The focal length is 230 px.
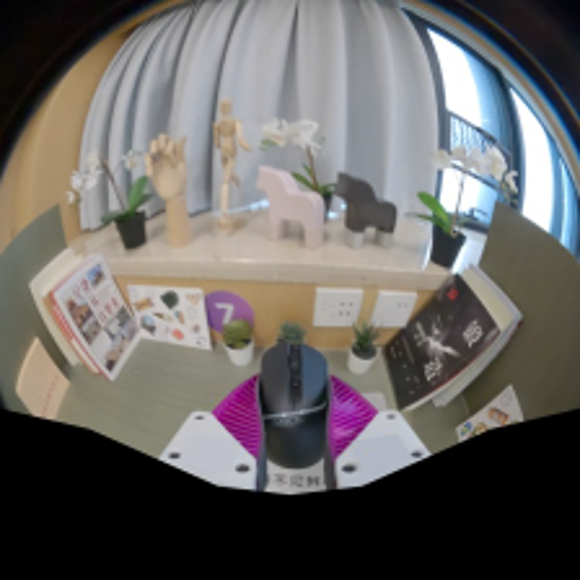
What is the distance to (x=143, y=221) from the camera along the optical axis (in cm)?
42.9

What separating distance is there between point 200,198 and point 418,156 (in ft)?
2.365

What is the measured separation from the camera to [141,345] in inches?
18.02

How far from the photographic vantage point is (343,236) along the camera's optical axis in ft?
1.615

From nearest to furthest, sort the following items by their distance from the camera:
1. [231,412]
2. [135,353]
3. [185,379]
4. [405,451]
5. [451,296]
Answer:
1. [405,451]
2. [231,412]
3. [451,296]
4. [185,379]
5. [135,353]

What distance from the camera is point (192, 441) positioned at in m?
0.072

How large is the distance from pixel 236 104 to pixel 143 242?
48.3cm

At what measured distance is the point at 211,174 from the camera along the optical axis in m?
0.626

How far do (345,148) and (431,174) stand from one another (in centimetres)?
30.6

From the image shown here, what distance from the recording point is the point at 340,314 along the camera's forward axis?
1.402 feet

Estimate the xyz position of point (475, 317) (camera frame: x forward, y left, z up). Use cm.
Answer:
(28.0, -30.8, -4.7)

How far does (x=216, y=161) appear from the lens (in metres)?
0.567

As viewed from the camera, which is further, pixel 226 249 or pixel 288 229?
pixel 288 229

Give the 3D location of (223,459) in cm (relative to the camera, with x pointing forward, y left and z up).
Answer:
(6.4, 2.5, -6.4)

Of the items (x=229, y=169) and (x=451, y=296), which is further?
(x=229, y=169)

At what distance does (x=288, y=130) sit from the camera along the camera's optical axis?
0.384 m

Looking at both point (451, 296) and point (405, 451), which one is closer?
point (405, 451)

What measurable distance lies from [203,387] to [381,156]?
29.94 inches

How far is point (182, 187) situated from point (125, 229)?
0.178m

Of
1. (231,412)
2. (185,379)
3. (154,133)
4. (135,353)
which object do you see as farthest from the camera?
(154,133)

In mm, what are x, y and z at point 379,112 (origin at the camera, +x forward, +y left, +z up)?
(486, -271, 539)

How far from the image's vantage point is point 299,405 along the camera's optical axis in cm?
11.3

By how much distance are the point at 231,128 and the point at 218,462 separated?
21.10 inches
